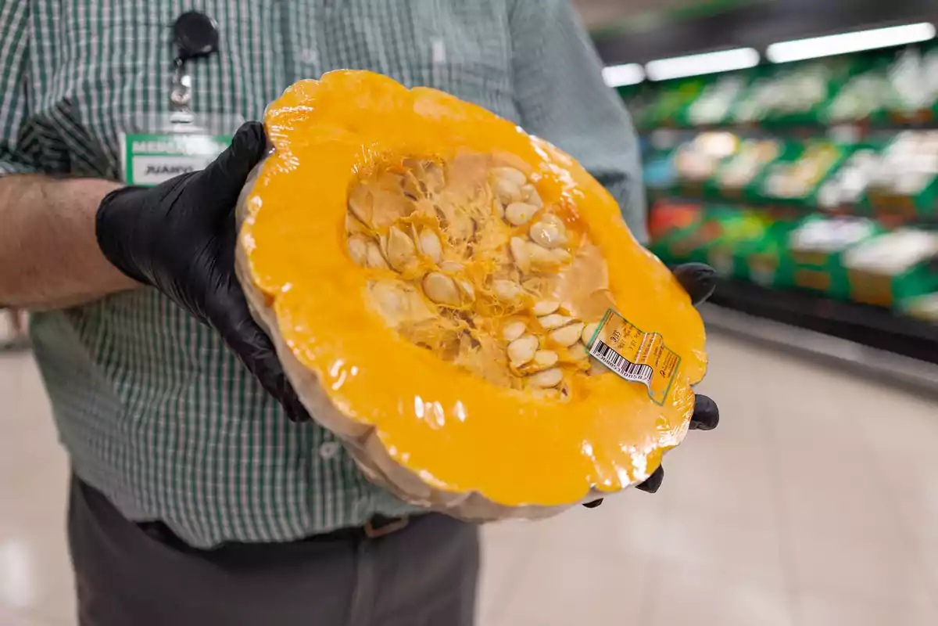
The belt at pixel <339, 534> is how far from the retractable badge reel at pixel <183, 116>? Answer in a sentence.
That's roughly 39.7 centimetres.

